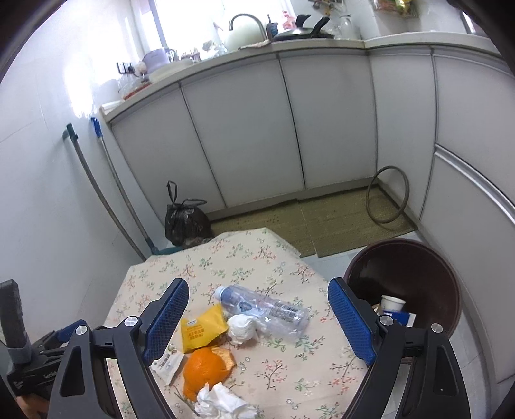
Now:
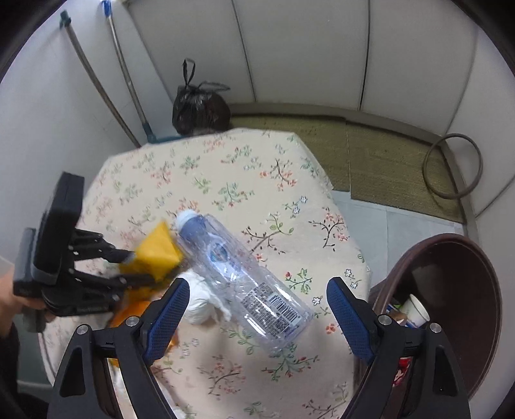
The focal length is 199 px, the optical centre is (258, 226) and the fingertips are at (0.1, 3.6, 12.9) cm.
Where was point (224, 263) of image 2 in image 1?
[250, 310]
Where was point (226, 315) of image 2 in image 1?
[263, 327]
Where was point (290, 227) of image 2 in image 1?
[280, 280]
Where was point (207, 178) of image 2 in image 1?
[221, 269]
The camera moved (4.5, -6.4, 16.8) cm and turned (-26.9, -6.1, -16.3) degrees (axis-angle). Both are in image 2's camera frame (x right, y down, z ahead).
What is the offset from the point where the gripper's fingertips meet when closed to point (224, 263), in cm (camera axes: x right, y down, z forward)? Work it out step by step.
In image 1: (250, 310)
Lens distortion: too large to triangulate
Estimated depth ≈ 17.1 cm
Right of the camera = (x - centre x) × depth / focal length = (224 - 258) × 17.1 / 199 = -2.9 cm
Down from the camera = (y - centre y) × depth / focal length = (263 - 226) × 17.1 / 199 = 3.2 cm
Offset = (right, down, depth) - fingertips = (-2.9, 3.2, 17.1) - (0.1, 3.6, 12.9) = (-3.0, -0.4, 4.2) cm
Between the fingers? no
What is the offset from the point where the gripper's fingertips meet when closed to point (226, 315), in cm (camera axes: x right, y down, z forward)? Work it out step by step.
In image 1: (263, 327)
Lens distortion: too large to triangulate
Estimated depth ≈ 16.1 cm
Right of the camera ≈ -2.8 cm
Down from the camera ≈ 7.9 cm
Offset = (right, down, depth) - fingertips = (-2.8, 7.9, 16.1) - (0.1, 3.6, 12.9) = (-2.9, 4.3, 3.2) cm
Between the fingers? no
